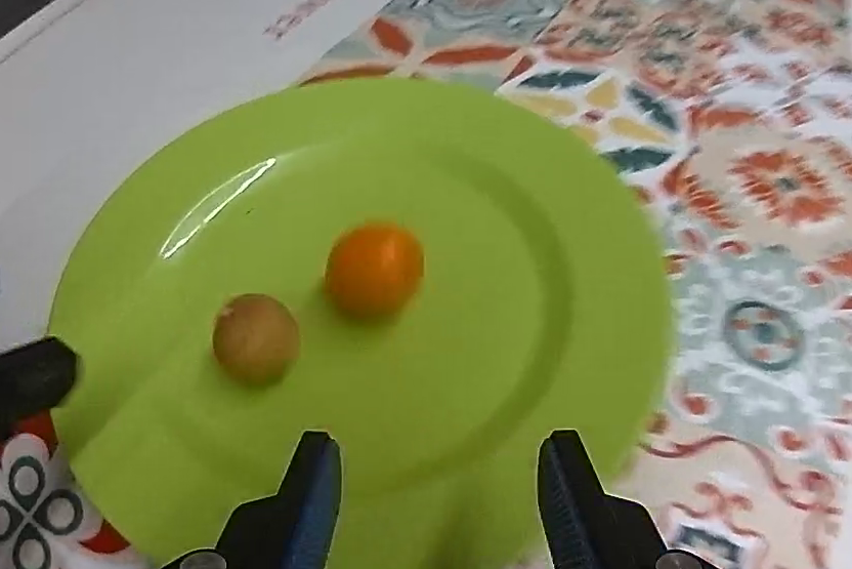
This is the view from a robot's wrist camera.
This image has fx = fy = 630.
Operator: What's the distance to the large orange near (376, 268) from the camera position?
Robot: 19.7 centimeters or so.
Operator: Ignore everything else; how wide is the large orange near (376, 268)?
Robot: Looks like 3.1 centimeters.
Operator: What is the depth value of the green plate?
Robot: Roughly 20.6 centimeters from the viewpoint.
Operator: How distant is the large orange near (376, 268) from the green plate near (535, 323)?
Robot: My estimate is 5.5 centimeters.
